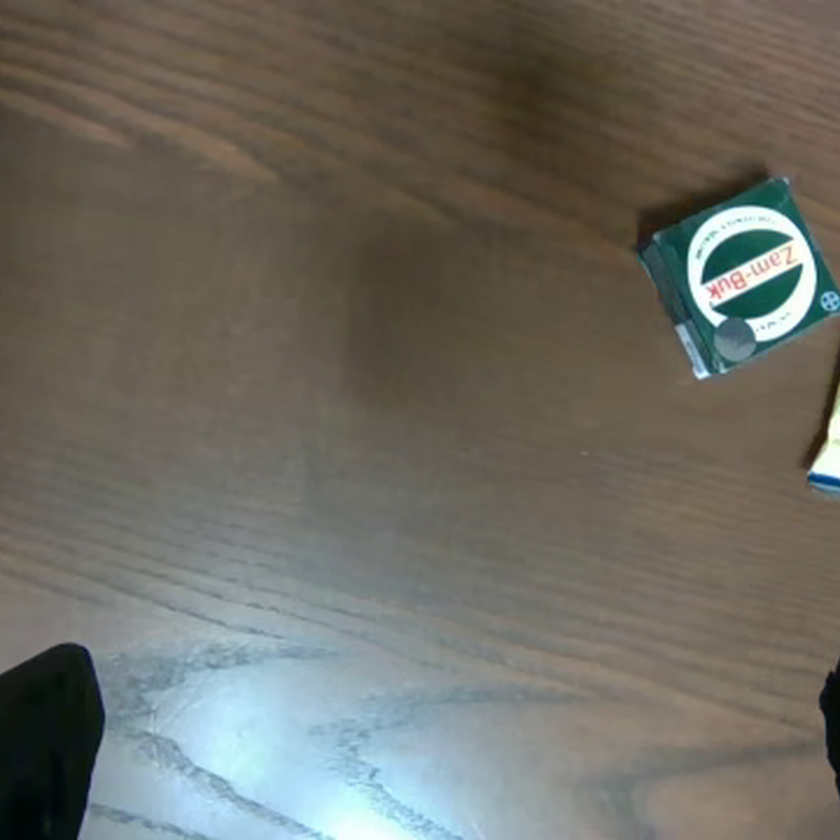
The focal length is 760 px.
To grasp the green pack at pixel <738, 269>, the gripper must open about 6.4 cm.
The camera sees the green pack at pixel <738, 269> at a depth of 30.4 cm.
